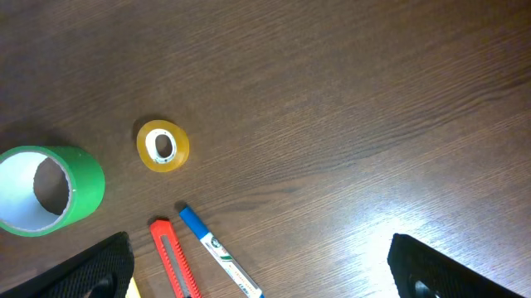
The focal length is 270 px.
what's the forward distance to the blue pen at 216,249 from the fingertips along the tool axis
Round it.
About 6 inches.
am I lined up on the yellow tape roll at 158,127 to within 2 inches
Answer yes or no.
No.
Robot, how far up or down in your own frame do you need to shift to line up with the blue pen at 216,249? Round it.
Down: 6 inches.
State the distance between the gripper fingertips and the green-rimmed tape roll at 26,219. Round it.
About 12 inches.
Left of the end effector or right of it, where's the blue pen at 216,249?
Left.
